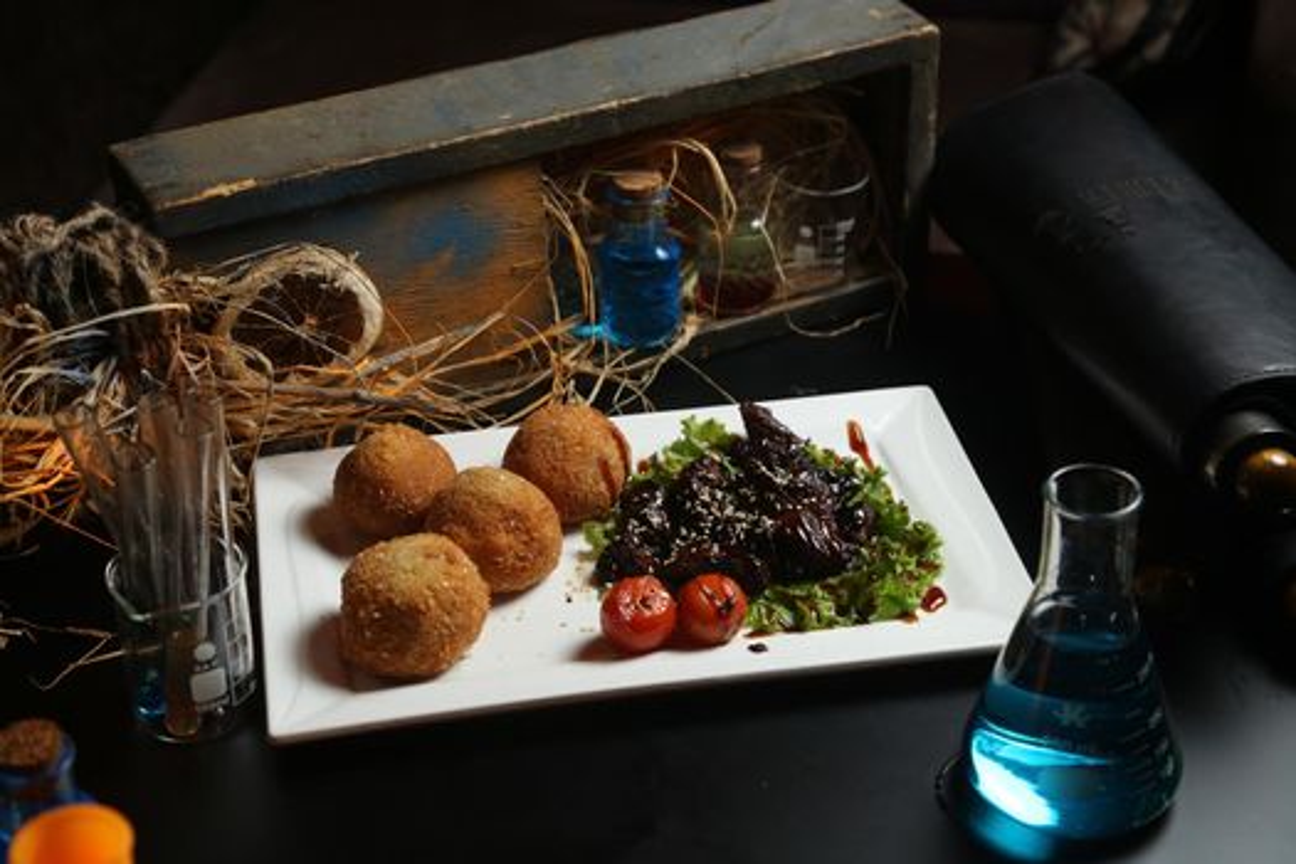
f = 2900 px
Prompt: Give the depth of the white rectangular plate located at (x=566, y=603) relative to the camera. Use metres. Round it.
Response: 1.20 m

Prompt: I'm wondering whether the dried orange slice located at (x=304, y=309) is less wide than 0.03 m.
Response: nope

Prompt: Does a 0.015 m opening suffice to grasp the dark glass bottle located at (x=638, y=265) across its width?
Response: nope

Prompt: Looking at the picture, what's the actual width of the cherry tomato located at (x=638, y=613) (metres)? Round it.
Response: 0.03 m

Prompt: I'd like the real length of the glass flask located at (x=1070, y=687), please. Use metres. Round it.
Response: 0.14 m

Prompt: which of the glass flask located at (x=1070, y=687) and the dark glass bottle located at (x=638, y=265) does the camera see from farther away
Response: the dark glass bottle

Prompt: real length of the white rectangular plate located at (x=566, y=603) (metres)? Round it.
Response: 0.31 m

